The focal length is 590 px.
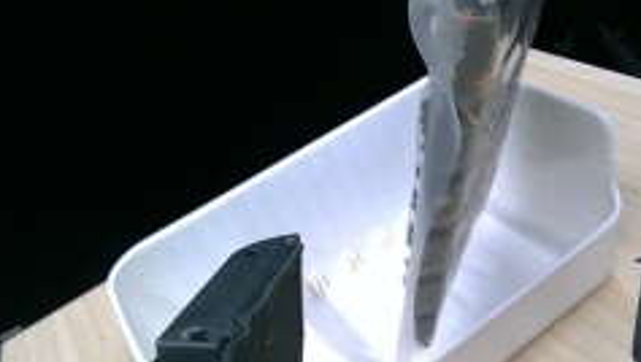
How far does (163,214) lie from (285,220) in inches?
25.26

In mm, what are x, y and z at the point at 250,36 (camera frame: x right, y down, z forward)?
(-105, -225, 970)

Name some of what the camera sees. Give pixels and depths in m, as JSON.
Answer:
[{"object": "bag", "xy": [469, 112], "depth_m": 0.178}, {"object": "tray", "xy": [220, 225], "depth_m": 0.335}]

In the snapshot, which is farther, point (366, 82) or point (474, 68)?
point (366, 82)

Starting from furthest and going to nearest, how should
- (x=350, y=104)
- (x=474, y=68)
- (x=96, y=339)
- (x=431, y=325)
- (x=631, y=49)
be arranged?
1. (x=631, y=49)
2. (x=350, y=104)
3. (x=96, y=339)
4. (x=431, y=325)
5. (x=474, y=68)

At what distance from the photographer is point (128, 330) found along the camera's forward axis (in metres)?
0.27

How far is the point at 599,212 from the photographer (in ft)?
0.97

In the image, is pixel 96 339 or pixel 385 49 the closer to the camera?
pixel 96 339

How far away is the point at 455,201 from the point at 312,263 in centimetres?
18.1

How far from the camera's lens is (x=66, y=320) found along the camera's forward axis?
1.516 feet

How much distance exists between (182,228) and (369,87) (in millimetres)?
851

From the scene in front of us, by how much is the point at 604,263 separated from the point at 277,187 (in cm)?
18.6

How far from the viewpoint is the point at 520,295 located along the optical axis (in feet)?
0.84

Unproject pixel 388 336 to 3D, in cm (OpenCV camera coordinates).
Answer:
(3.9, 8.9, 33.0)

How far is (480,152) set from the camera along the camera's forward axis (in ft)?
0.70

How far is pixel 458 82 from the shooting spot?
0.17m

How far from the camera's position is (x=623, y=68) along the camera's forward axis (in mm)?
1367

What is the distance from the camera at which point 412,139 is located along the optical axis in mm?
386
